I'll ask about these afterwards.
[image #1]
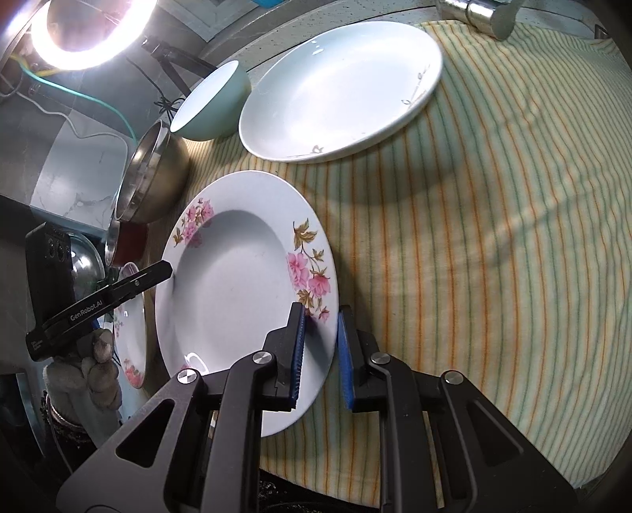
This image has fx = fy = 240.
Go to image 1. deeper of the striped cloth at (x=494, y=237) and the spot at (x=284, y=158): spot at (x=284, y=158)
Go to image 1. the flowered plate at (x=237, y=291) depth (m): 0.178
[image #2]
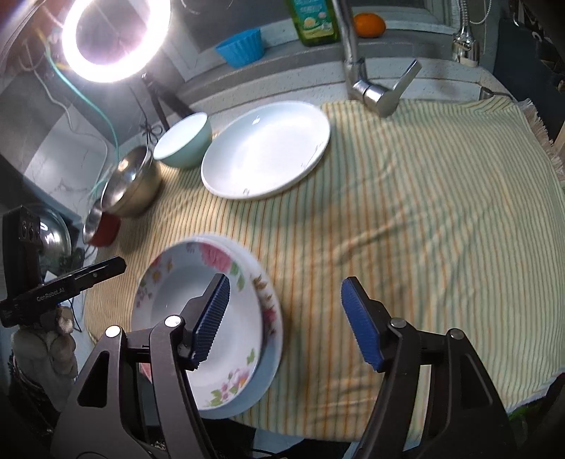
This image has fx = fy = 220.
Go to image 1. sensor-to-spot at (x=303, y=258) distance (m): 0.135
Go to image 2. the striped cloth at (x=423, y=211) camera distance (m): 0.192
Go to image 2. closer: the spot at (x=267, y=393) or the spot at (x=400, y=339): spot at (x=400, y=339)
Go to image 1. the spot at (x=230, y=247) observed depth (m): 0.187
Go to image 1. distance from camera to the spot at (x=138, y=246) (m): 0.310
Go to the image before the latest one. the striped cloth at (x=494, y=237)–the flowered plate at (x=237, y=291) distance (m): 0.177
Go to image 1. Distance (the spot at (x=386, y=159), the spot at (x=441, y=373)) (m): 0.136
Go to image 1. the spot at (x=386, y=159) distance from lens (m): 0.151
